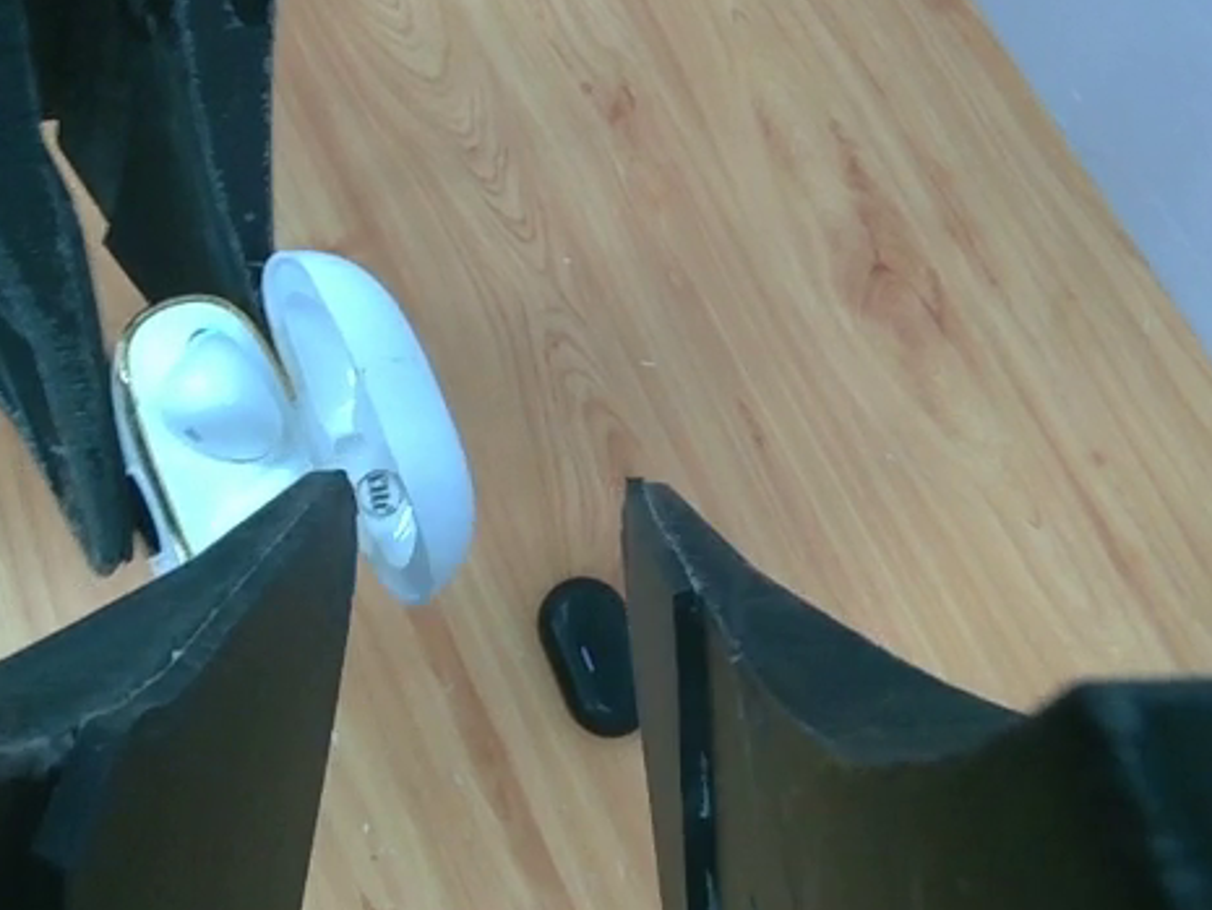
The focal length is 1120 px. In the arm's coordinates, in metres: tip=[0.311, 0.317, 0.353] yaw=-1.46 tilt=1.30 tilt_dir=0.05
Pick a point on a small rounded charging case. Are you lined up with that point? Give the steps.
Small rounded charging case: pixel (319, 400)
Spot straight below the gripper: (482, 516)
Offset right in the picture ≈ -0.024 m
Offset up in the picture ≈ 0.014 m
Picture right, in the arm's axes = (cos(yaw), sin(yaw)) = (cos(-1.46), sin(-1.46)) = (0.111, -0.994)
Picture up, in the arm's axes = (-sin(yaw), cos(yaw)) = (0.994, 0.111)
Move = offset right × picture right + offset up × picture up = -0.024 × (0.111, -0.994) + 0.014 × (0.994, 0.111) = (0.011, 0.025) m
Goal = tip + move = (0.311, 0.317) + (0.011, 0.025) = (0.322, 0.342) m
Distance to move = √(0.011² + 0.025²) = 0.027 m
Lined up (within 0.02 m)? 0.027 ≥ 0.02, so no
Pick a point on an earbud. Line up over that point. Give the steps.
Earbud: pixel (217, 389)
Spot straight below the gripper: (482, 516)
Offset right in the picture ≈ -0.037 m
Offset up in the picture ≈ 0.013 m
Picture right, in the arm's axes = (cos(yaw), sin(yaw)) = (cos(-1.46), sin(-1.46)) = (0.111, -0.994)
Picture up, in the arm's axes = (-sin(yaw), cos(yaw)) = (0.994, 0.111)
Move = offset right × picture right + offset up × picture up = -0.037 × (0.111, -0.994) + 0.013 × (0.994, 0.111) = (0.009, 0.038) m
Goal = tip + move = (0.311, 0.317) + (0.009, 0.038) = (0.320, 0.355) m
Distance to move = √(0.009² + 0.038²) = 0.039 m
Lined up before the move (within 0.02 m)? 0.039 ≥ 0.02, so no
